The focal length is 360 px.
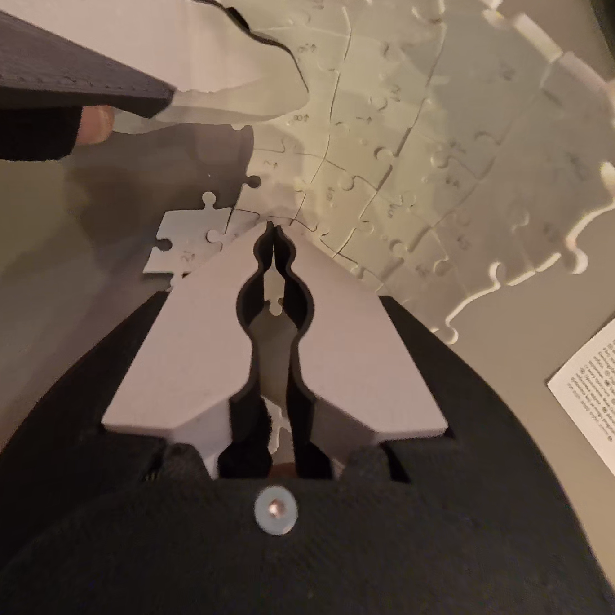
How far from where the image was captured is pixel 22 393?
135 millimetres

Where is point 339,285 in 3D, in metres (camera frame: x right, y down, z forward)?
(0.008, -0.007, 0.100)

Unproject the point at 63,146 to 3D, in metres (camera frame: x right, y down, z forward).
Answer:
(-0.062, -0.041, 0.082)

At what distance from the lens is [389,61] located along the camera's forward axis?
0.088 metres

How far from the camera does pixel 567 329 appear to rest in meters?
0.188

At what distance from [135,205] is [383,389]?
0.122 m

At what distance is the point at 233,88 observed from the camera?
0.270 feet

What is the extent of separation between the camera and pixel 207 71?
77 mm

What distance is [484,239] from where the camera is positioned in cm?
10.7

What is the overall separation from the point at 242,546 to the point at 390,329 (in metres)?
0.054

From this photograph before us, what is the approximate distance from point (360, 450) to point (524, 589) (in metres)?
0.024

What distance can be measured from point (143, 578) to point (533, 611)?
0.045m

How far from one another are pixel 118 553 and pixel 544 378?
0.634 feet

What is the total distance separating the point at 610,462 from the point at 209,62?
0.790 feet

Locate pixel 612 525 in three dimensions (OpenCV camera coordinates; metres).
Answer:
(0.141, 0.099, 0.199)

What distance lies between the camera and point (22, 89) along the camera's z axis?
0.053 m

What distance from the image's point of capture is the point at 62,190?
13.2 centimetres

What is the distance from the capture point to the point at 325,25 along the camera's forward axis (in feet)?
0.277
